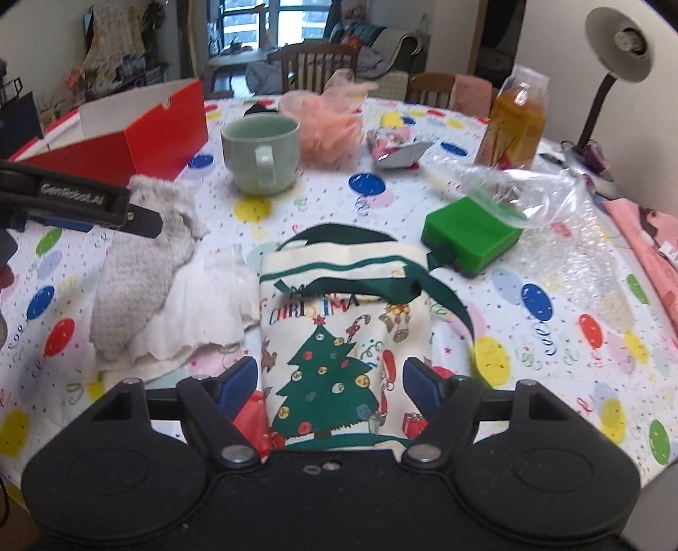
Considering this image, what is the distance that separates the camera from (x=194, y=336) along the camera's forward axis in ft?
0.669

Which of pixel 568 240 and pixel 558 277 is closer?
pixel 558 277

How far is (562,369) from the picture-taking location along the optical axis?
7.98 inches

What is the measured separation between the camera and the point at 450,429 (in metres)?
0.070

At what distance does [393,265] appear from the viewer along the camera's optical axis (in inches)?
8.27

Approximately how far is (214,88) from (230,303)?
11.893 ft

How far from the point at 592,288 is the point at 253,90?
2628 mm

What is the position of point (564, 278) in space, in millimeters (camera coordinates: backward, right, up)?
(-272, 248, 12)

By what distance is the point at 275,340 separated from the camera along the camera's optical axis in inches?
7.33

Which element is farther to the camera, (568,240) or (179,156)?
(179,156)

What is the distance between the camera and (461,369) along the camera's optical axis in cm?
20.5

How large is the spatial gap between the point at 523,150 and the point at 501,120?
4.0 centimetres

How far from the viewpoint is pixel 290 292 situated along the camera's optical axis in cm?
20.2

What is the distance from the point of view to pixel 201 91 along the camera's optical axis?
371 mm

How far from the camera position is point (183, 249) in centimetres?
24.8

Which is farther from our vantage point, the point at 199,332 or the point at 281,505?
the point at 199,332

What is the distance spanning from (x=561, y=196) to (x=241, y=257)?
0.313 meters

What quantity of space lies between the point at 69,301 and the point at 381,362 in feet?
0.933

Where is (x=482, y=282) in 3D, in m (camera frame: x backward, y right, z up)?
(-0.261, 0.134, 0.006)

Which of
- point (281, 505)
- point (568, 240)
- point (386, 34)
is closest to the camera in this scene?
point (281, 505)

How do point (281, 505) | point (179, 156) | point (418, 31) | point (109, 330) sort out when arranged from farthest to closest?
point (418, 31), point (179, 156), point (109, 330), point (281, 505)

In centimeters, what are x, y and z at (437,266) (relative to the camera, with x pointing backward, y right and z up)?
(-26.7, 9.1, 2.0)

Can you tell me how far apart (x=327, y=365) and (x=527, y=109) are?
315mm
